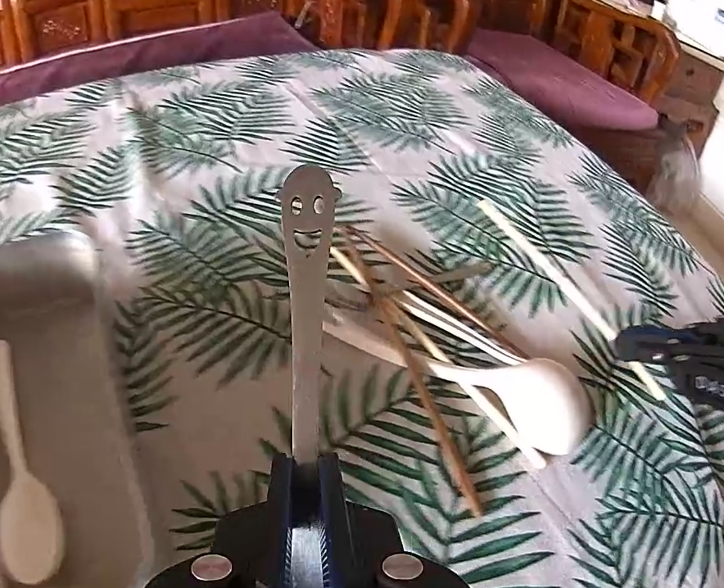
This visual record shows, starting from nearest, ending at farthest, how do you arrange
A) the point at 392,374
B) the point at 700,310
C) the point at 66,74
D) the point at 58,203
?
the point at 392,374, the point at 58,203, the point at 700,310, the point at 66,74

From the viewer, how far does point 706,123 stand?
1419 millimetres

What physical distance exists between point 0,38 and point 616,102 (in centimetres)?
145.7

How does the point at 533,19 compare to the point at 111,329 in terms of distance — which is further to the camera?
the point at 533,19

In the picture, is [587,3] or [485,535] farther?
[587,3]

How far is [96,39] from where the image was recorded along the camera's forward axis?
97.8 cm

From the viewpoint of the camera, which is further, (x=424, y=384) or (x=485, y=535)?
(x=424, y=384)

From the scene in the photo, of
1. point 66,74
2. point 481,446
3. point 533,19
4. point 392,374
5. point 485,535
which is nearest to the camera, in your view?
point 485,535

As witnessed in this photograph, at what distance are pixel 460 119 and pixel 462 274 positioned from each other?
26.8 cm

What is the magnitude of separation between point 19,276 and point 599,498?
0.357 meters

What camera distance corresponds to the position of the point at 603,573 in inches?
8.21

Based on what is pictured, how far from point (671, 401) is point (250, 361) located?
0.280 metres

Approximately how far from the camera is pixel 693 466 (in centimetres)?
25.9

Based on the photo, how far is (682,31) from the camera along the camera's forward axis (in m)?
1.393

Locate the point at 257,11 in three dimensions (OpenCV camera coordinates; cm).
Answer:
(-24.1, -72.0, 111.3)

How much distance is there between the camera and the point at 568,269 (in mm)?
375

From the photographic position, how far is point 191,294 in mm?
300

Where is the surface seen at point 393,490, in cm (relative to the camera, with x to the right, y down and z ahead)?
(1.7, 9.4, 22.9)

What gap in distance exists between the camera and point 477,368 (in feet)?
0.959

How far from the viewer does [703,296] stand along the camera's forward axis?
0.391 metres

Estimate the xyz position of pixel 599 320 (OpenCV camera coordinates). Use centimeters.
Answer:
(17.5, 1.6, 34.0)

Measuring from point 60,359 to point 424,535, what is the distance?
0.713 ft

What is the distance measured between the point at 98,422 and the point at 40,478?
0.044 metres
